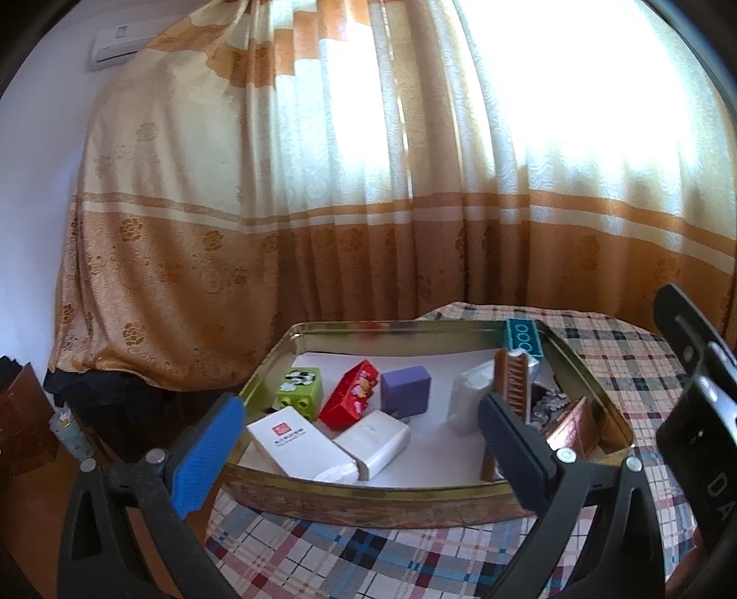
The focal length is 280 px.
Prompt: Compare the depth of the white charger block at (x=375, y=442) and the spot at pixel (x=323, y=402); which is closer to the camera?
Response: The white charger block at (x=375, y=442).

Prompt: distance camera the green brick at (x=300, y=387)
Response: 22.5 cm.

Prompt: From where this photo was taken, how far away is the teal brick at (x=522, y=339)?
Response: 24.7 cm.

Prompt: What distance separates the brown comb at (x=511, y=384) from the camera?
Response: 16.8 cm.

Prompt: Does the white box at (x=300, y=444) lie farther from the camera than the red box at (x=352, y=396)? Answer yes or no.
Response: No.

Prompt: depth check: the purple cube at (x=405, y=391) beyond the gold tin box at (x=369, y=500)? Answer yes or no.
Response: Yes.

